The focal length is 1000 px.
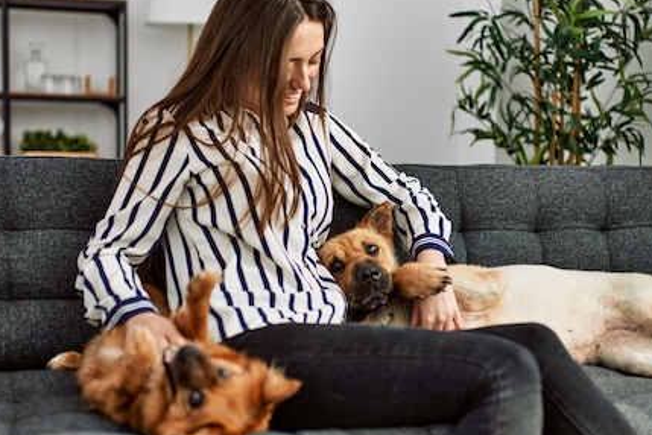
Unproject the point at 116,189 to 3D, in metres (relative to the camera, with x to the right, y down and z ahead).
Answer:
(-0.42, -0.06, 2.04)

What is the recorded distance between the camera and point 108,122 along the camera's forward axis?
20.2 ft

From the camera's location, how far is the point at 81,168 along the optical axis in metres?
2.25

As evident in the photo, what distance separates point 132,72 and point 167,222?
438 cm

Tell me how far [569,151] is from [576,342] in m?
1.58

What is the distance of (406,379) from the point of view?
1608mm

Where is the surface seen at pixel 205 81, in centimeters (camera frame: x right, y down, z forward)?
(-24, -27, 202)

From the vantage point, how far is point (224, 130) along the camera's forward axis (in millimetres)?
1975

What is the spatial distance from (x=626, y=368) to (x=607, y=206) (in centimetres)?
57

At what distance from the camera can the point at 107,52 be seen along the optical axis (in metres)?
6.13

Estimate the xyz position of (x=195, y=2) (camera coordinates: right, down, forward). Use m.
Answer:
(-0.72, -1.19, 5.58)

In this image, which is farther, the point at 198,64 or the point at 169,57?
the point at 169,57

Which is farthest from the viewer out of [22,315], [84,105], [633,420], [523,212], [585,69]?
[84,105]

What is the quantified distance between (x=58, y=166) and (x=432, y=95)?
296 cm

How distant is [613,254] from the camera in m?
2.65

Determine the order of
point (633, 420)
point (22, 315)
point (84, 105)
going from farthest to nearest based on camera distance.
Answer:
point (84, 105) → point (22, 315) → point (633, 420)

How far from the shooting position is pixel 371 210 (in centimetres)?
229

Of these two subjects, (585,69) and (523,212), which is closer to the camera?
(523,212)

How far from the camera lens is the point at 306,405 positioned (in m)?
1.63

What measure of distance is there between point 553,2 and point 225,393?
239 cm

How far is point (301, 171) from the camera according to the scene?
2077mm

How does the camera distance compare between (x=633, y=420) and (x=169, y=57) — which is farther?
(x=169, y=57)

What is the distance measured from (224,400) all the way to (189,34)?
14.9 feet
